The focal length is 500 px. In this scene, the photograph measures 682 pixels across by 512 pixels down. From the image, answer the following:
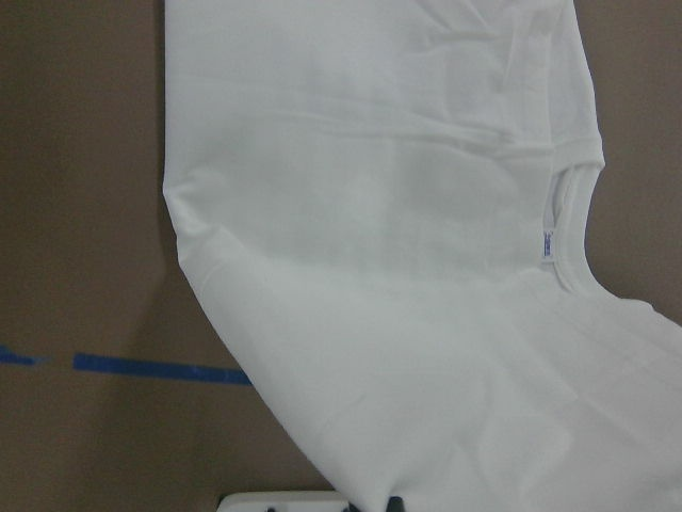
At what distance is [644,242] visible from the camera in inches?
18.24

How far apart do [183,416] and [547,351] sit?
0.891ft

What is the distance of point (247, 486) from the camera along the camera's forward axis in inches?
13.79

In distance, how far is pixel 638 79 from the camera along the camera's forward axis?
17.91 inches

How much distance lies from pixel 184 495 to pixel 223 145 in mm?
239

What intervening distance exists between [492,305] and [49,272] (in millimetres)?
317

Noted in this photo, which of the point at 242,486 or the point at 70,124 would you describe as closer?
the point at 70,124

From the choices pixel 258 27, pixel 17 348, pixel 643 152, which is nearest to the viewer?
pixel 17 348

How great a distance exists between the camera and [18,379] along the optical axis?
0.306m

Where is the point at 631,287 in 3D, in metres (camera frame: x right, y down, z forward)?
(0.269, 0.026, 0.459)

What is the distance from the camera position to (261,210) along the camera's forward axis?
0.340 metres

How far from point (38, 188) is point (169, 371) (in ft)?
0.466

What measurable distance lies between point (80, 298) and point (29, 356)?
0.046 meters

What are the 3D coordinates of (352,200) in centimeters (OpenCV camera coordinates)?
(0.8, -4.3, 36.3)

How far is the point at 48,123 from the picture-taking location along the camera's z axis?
30.6cm

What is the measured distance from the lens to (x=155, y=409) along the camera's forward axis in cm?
33.1

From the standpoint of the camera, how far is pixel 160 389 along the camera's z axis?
0.331m

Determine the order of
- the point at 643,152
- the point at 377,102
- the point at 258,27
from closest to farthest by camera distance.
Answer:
the point at 258,27
the point at 377,102
the point at 643,152

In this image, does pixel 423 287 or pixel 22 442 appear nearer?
pixel 22 442

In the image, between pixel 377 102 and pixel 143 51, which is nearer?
pixel 143 51

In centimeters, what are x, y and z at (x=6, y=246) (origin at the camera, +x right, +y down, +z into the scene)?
(-20.4, -0.7, 30.2)

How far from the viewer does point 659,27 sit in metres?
0.460

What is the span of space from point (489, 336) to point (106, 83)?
1.040ft
